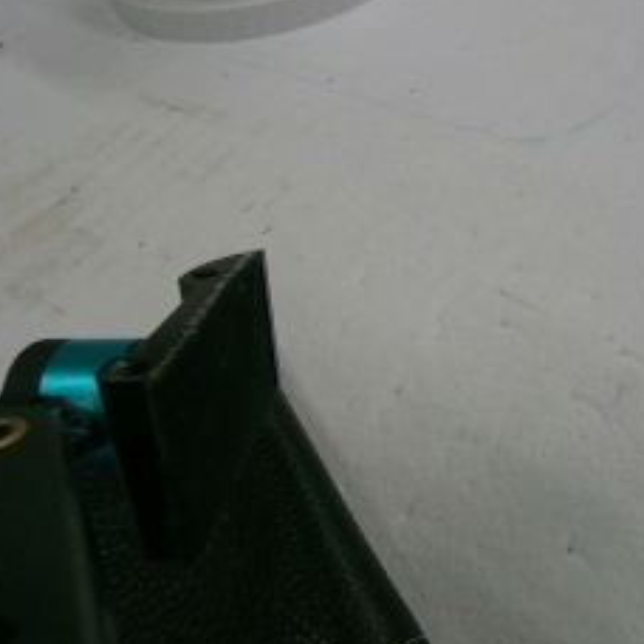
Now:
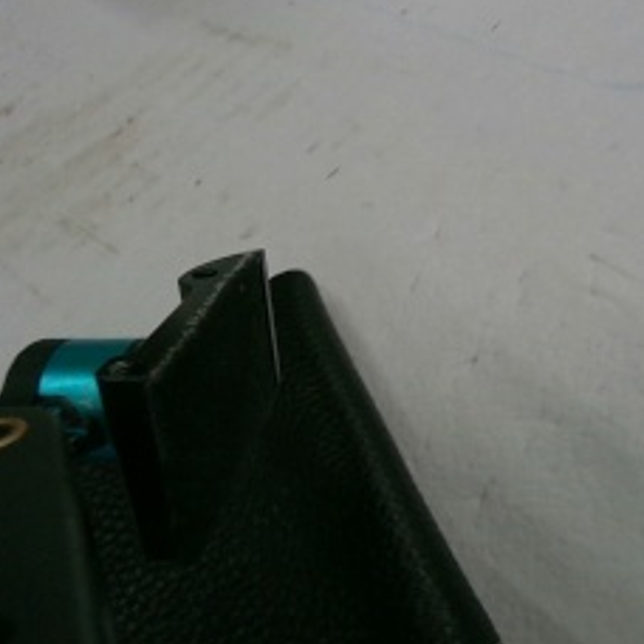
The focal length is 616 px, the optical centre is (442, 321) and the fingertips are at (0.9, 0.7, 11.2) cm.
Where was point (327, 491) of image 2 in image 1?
[264, 515]
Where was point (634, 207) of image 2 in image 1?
[537, 247]
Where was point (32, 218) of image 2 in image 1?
out of view
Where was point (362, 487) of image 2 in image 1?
[296, 508]
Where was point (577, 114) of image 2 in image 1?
[486, 166]
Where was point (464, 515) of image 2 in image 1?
[392, 529]
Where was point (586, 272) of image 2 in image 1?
[496, 307]
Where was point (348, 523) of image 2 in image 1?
[284, 542]
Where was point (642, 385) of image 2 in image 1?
[547, 403]
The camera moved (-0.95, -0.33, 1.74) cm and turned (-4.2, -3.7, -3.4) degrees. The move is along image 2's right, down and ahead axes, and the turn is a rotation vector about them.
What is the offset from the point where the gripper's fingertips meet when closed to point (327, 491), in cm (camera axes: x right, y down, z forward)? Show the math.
In image 1: (264, 515)
Lens distortion: small
Without the rotation = (264, 515) rotated by (4.2, 3.7, 3.4) degrees = (300, 454)
Shift in y = 454 - 491 = -37 px
Pixels from centre = 454 - 321 = 133 px
Depth = (focal length · move down - pixels from centre · move ahead) / shift = (616 · (-0.33) - 133 · 1.74) / (-37) = (-203.28 - 231.42) / (-37) = -434.7 / (-37) = 11.7 cm
Right of the camera = (x - centre x) · depth / focal length = (327 - 442) · 11.7 / 616 = -2.2 cm
Down from the camera = (y - centre y) · depth / focal length = (491 - 321) · 11.7 / 616 = 3.2 cm
Offset = (right, down, depth) - fingertips = (-2.2, 3.2, 11.7) - (0.9, 0.7, 11.2) = (-3.1, 2.5, 0.5) cm
If I closed now, would that point be between the fingertips? no
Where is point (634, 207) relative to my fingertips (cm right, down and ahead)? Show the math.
In image 1: (537, 247)
Lens distortion: small
Without the rotation = (537, 247) rotated by (4.2, 3.7, 3.4) degrees = (585, 207)
Shift in x = 585 - 634 = -49 px
Pixels from centre = 585 - 442 = 143 px
Depth = (focal length · move right - pixels from centre · move ahead) / shift = (616 · (-0.95) - 143 · 1.74) / (-49) = (-585.2 - 248.82) / (-49) = -834.02 / (-49) = 17.0 cm
Right of the camera = (x - centre x) · depth / focal length = (634 - 442) · 17.0 / 616 = 5.3 cm
Down from the camera = (y - centre y) · depth / focal length = (207 - 321) · 17.0 / 616 = -3.1 cm
Offset = (right, down, depth) - fingertips = (5.3, -3.1, 17.0) - (0.9, 0.7, 11.2) = (4.4, -3.8, 5.8) cm
If I closed now, would that point be between the fingertips? no
